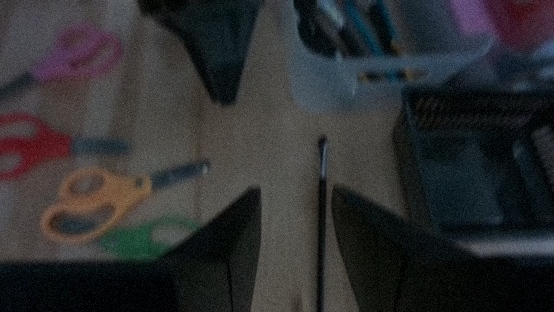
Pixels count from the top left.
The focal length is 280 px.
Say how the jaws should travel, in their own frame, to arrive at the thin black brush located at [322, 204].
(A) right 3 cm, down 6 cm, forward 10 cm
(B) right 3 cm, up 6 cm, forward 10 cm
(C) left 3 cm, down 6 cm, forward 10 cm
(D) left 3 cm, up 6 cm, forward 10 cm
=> A
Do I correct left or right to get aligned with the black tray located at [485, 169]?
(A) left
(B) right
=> B
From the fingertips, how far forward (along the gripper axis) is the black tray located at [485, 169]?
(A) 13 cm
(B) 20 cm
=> A
